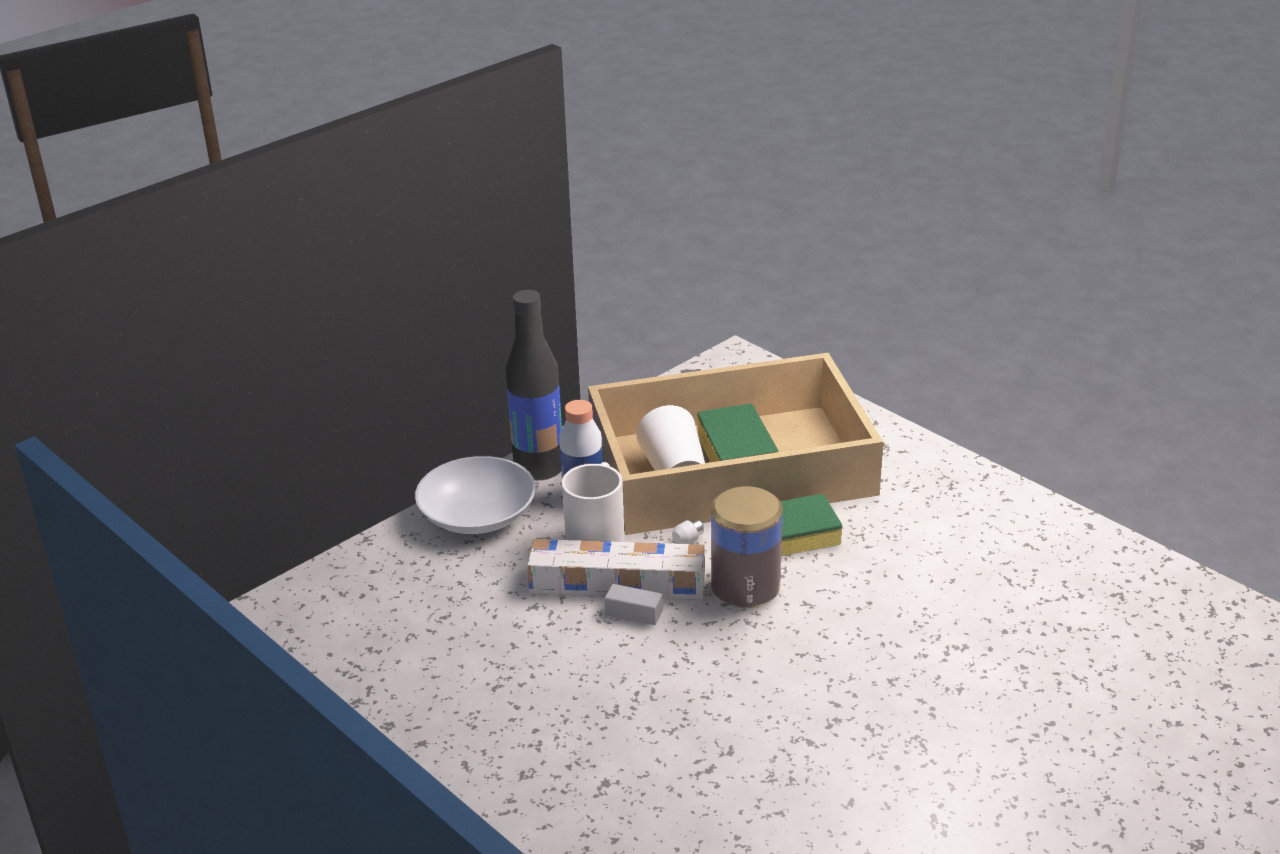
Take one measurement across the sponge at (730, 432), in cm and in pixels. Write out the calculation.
Real span ≈ 8.0 cm
Edges: (698, 437), (765, 427)
Span in the image = √((765 - 698)² + (437 - 427)²) = 68 px
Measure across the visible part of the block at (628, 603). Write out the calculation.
Real span ≈ 6.2 cm
Edges: (604, 598), (662, 610)
Span in the image = √((662 - 604)² + (610 - 598)²) = 59 px
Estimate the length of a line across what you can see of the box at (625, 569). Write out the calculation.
Real span ≈ 18.7 cm
Edges: (527, 566), (704, 572)
Span in the image = √((704 - 527)² + (572 - 566)²) = 177 px
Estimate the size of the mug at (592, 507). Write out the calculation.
Real span ≈ 8.7 cm
Edges: (591, 464), (594, 540)
Span in the image = √((594 - 591)² + (540 - 464)²) = 76 px
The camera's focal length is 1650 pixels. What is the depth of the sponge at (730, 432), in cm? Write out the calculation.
Distance = focal length × real span / span in the image = 1650 × 8.0 / 68 = 194.1 cm
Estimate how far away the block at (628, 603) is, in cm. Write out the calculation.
Distance = focal length × real span / span in the image = 1650 × 6.2 / 59 = 173.4 cm
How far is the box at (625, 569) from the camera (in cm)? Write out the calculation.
Distance = focal length × real span / span in the image = 1650 × 18.7 / 177 = 174.3 cm
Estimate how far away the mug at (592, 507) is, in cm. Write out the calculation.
Distance = focal length × real span / span in the image = 1650 × 8.7 / 76 = 188.9 cm
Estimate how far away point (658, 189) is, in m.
4.693
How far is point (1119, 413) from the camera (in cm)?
367.9
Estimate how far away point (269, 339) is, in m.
2.097
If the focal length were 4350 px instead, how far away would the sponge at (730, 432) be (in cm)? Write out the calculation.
Distance = focal length × real span / span in the image = 4350 × 8.0 / 68 = 511.8 cm
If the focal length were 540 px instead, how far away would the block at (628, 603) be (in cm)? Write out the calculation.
Distance = focal length × real span / span in the image = 540 × 6.2 / 59 = 56.7 cm
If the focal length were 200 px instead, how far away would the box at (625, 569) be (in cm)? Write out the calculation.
Distance = focal length × real span / span in the image = 200 × 18.7 / 177 = 21.1 cm
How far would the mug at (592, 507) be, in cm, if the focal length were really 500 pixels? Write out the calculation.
Distance = focal length × real span / span in the image = 500 × 8.7 / 76 = 57.2 cm
